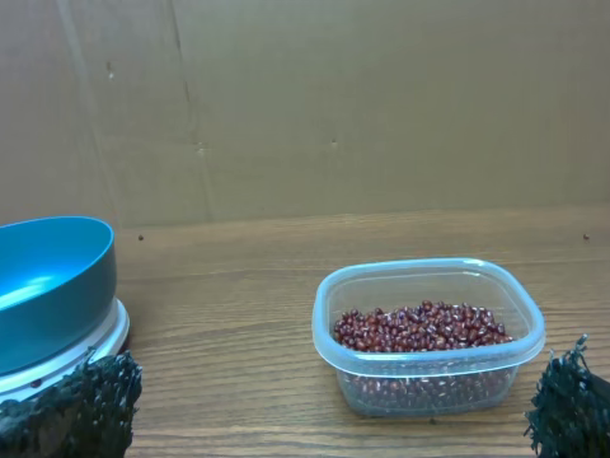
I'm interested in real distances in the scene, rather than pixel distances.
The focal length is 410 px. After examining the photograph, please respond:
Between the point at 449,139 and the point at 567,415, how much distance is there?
536 mm

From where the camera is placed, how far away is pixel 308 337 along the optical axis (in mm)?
385

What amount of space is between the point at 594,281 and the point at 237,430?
1.262ft

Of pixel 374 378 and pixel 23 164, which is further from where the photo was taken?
pixel 23 164

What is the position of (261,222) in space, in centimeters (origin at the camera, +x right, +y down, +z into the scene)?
(-6.5, -1.1, 63.4)

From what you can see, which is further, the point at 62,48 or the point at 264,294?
the point at 62,48

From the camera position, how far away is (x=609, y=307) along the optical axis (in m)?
0.376

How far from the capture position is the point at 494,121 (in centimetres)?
55.3

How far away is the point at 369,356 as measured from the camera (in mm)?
255

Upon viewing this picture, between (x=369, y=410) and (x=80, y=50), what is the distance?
0.555m

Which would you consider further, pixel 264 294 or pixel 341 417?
pixel 264 294

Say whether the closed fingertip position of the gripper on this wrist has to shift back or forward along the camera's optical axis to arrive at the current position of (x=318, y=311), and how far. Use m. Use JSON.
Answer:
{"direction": "forward", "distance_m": 0.206}

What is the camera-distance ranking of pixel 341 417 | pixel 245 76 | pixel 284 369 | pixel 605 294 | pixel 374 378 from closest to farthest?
pixel 374 378 < pixel 341 417 < pixel 284 369 < pixel 605 294 < pixel 245 76

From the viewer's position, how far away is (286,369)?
0.353 metres

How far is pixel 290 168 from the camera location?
606 mm

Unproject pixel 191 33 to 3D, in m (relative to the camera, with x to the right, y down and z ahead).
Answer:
(-0.143, -0.247, 0.534)

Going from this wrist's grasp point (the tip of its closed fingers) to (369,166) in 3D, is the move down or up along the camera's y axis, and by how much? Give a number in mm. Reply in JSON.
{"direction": "up", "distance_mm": 126}

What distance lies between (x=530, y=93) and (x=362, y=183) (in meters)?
0.261

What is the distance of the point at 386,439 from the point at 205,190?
453mm

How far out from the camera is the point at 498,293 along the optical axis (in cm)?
32.0

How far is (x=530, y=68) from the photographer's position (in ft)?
1.702

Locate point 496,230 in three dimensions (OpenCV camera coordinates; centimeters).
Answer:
(25.9, 0.3, 53.8)

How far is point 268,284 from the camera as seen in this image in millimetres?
477

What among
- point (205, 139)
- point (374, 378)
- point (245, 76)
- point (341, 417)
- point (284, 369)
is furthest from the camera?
point (205, 139)

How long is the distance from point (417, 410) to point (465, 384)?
0.041 metres

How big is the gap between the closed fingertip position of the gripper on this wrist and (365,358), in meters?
0.169

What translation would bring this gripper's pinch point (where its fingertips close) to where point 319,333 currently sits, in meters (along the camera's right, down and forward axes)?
(0.002, 0.036, 0.183)
